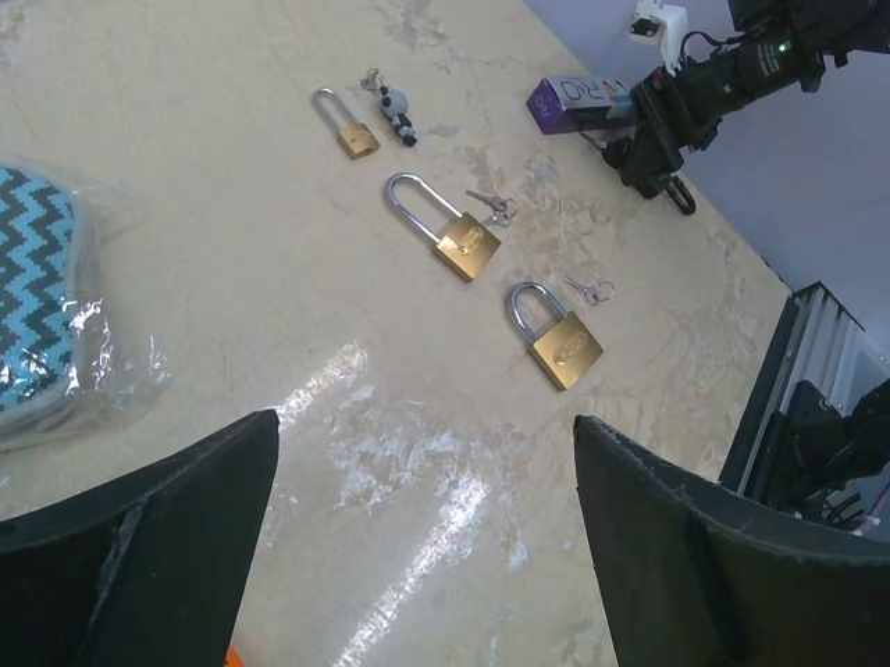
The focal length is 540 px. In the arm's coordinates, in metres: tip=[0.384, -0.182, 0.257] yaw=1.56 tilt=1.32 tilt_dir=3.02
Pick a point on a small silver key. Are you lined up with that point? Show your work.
Small silver key: pixel (598, 292)
Where the gripper would land if it went straight down: (287, 529)
Error right in the picture ≈ 0.283 m
Error up in the picture ≈ 0.246 m
Picture right, in the arm's axes = (cos(yaw), sin(yaw)) = (cos(1.56), sin(1.56)) = (0.011, 1.000)
Picture up, in the arm's axes = (-sin(yaw), cos(yaw)) = (-1.000, 0.011)
Move = error right · picture right + error up · picture up = 0.283 · (0.011, 1.000) + 0.246 · (-1.000, 0.011) = (-0.243, 0.286) m
Target = tip + move = (0.384, -0.182) + (-0.243, 0.286) = (0.141, 0.104) m
Length of the move = √((-0.243)² + 0.286²) = 0.375 m
Lined up (within 0.02 m)? 0.375 ≥ 0.02, so no
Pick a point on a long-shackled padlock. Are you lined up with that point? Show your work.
Long-shackled padlock: pixel (467, 243)
Where the gripper would land if it went straight down: (287, 529)
Error right in the picture ≈ 0.125 m
Error up in the picture ≈ 0.248 m
Picture right, in the arm's axes = (cos(yaw), sin(yaw)) = (cos(1.56), sin(1.56)) = (0.011, 1.000)
Picture up, in the arm's axes = (-sin(yaw), cos(yaw)) = (-1.000, 0.011)
Move = error right · picture right + error up · picture up = 0.125 · (0.011, 1.000) + 0.248 · (-1.000, 0.011) = (-0.247, 0.128) m
Target = tip + move = (0.384, -0.182) + (-0.247, 0.128) = (0.137, -0.054) m
Length of the move = √((-0.247)² + 0.128²) = 0.278 m
Lined up (within 0.02 m)? 0.278 ≥ 0.02, so no
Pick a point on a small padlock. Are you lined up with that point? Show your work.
Small padlock: pixel (566, 350)
Where the gripper would land if it went straight down: (287, 529)
Error right in the picture ≈ 0.225 m
Error up in the picture ≈ 0.163 m
Picture right, in the arm's axes = (cos(yaw), sin(yaw)) = (cos(1.56), sin(1.56)) = (0.011, 1.000)
Picture up, in the arm's axes = (-sin(yaw), cos(yaw)) = (-1.000, 0.011)
Move = error right · picture right + error up · picture up = 0.225 · (0.011, 1.000) + 0.163 · (-1.000, 0.011) = (-0.161, 0.227) m
Target = tip + move = (0.384, -0.182) + (-0.161, 0.227) = (0.223, 0.045) m
Length of the move = √((-0.161)² + 0.227²) = 0.278 m
Lined up (within 0.02 m)? 0.278 ≥ 0.02, so no
